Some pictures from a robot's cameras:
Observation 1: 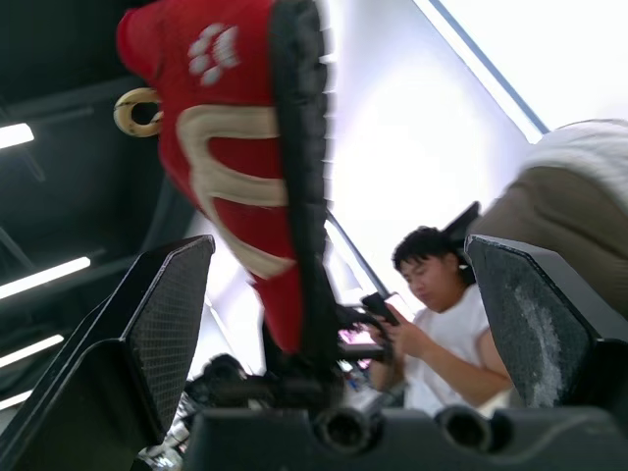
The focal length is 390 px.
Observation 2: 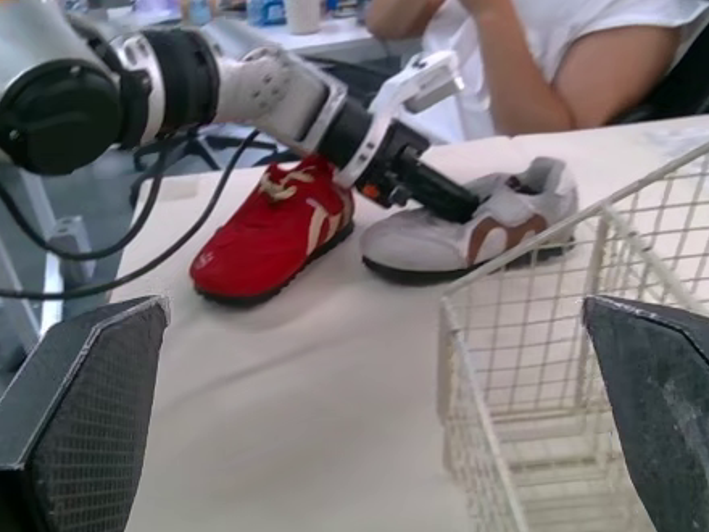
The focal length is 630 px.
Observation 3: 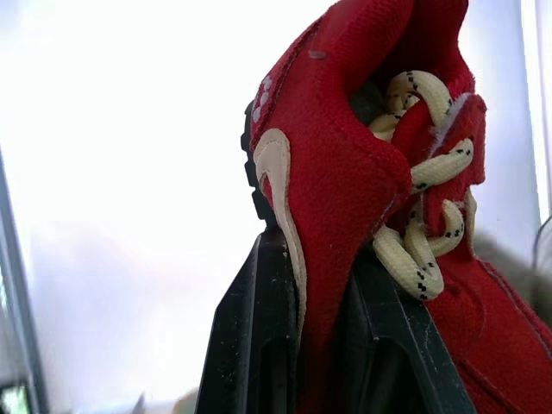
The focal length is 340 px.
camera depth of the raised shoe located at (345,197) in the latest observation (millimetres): 63
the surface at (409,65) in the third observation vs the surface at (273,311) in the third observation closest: surface at (273,311) in the third observation
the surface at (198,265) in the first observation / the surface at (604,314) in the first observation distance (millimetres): 84
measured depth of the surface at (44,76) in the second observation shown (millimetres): 295
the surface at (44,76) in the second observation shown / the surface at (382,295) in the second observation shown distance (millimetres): 258
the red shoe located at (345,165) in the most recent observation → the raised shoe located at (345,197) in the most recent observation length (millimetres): 6
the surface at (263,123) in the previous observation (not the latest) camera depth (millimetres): 433
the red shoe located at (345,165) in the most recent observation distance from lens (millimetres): 63
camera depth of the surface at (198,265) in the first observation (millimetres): 95
